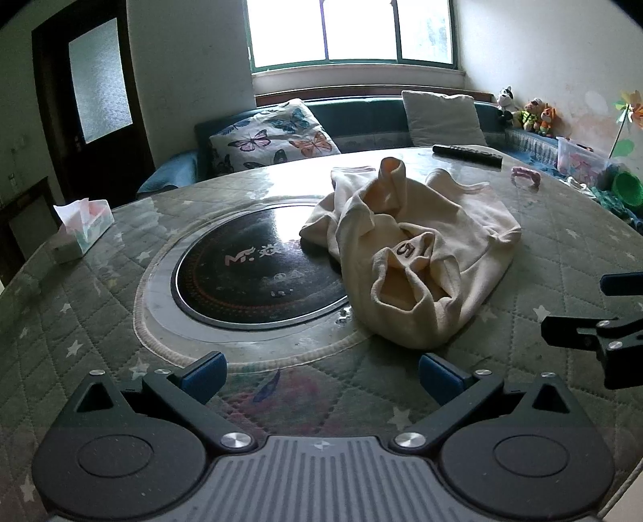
(1) What is the true 3D distance from the spot at (288,182) to the tissue box located at (82,225)?
Solution: 37 cm.
(2) Where in the image can you see a cream garment?
Solution: (418,249)
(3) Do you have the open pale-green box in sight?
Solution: Nope.
(4) Measure the spot at (366,137) to the spot at (198,418), straight line.
Solution: 204 cm.
(5) How far does the camera sit from the remote?
Solution: 57 cm.
